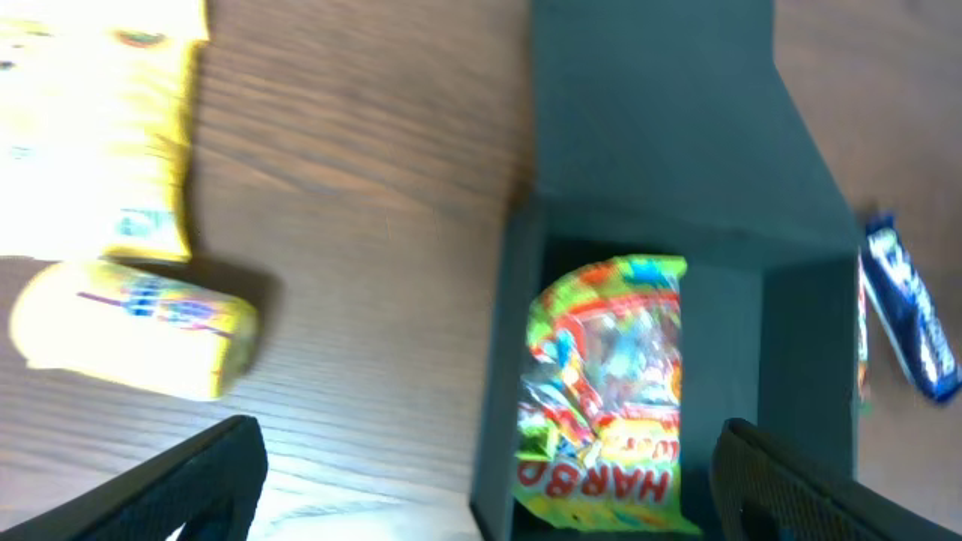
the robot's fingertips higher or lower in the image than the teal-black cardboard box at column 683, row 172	lower
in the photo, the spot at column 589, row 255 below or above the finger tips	above
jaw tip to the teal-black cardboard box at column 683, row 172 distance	0.239 metres
